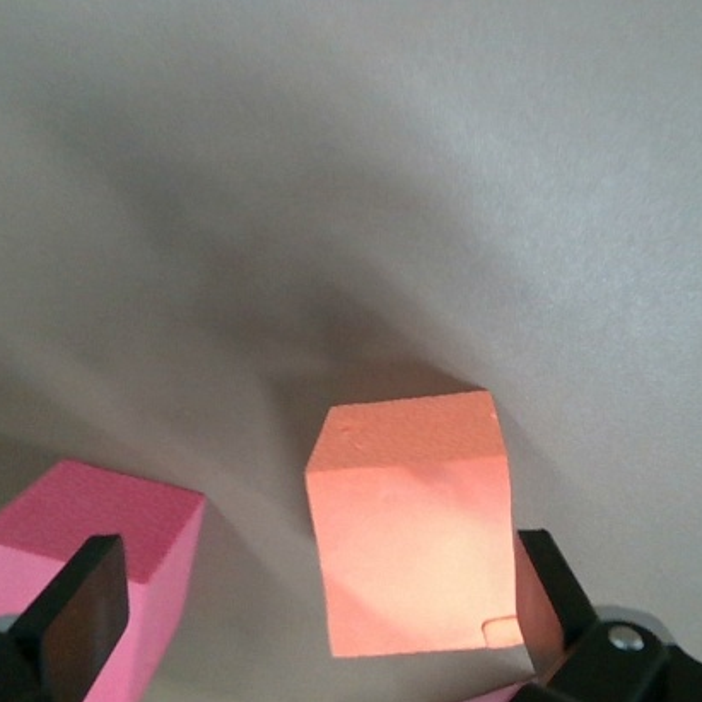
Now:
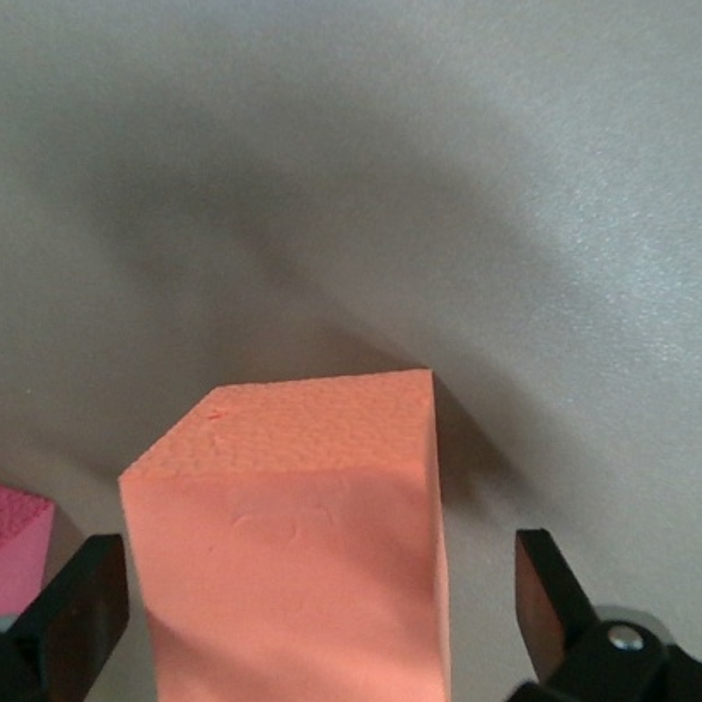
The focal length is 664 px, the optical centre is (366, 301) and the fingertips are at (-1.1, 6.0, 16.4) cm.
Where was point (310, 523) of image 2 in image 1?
[435, 498]
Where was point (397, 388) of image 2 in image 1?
[469, 405]
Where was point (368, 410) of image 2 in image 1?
[455, 422]
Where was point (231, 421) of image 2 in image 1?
[359, 432]
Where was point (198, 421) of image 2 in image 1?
[335, 432]
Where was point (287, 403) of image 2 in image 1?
[394, 418]
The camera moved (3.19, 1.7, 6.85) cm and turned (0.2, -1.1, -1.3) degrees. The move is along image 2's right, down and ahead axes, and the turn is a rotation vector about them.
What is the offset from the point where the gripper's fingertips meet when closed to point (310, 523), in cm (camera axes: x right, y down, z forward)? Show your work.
Match in image 1: (435, 498)
Lens distortion: small
Corrected for the turn = (435, 498) rotated by (-0.2, 1.1, 1.3) degrees = (443, 503)
Shift in x = 443 - 310 = 133 px
Pixels from centre = 443 - 366 = 77 px
Depth = (focal length * move right - pixels from centre * move ahead) / shift = (664 * 3.19 - 77 * 6.85) / 133 = (2118.16 - 527.45) / 133 = 1590.71 / 133 = 12.0 cm
Right of the camera = (x - centre x) * depth / focal length = (310 - 366) * 12.0 / 664 = -1.0 cm
Down from the camera = (y - centre y) * depth / focal length = (523 - 301) * 12.0 / 664 = 4.0 cm
From the fingertips = (right, down, depth) - fingertips = (-1.0, 4.0, 12.0) - (-1.1, 6.0, 16.4) = (0.1, -2.0, -4.4) cm
Would the fingertips close on that exact spot? no
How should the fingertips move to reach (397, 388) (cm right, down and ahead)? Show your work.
Match in image 1: (469, 405)
Lens distortion: small
Corrected for the turn = (469, 405) rotated by (-0.2, 1.1, 1.3) degrees = (480, 410)
Shift in x = 480 - 397 = 83 px
Pixels from centre = 480 - 366 = 114 px
Depth = (focal length * move right - pixels from centre * move ahead) / shift = (664 * 3.19 - 114 * 6.85) / 83 = (2118.16 - 780.9) / 83 = 1337.26 / 83 = 16.1 cm
Right of the camera = (x - centre x) * depth / focal length = (397 - 366) * 16.1 / 664 = 0.8 cm
Down from the camera = (y - centre y) * depth / focal length = (388 - 301) * 16.1 / 664 = 2.1 cm
From the fingertips = (right, down, depth) - fingertips = (0.8, 2.1, 16.1) - (-1.1, 6.0, 16.4) = (1.9, -3.9, -0.3) cm
Would the fingertips close on that exact spot? no
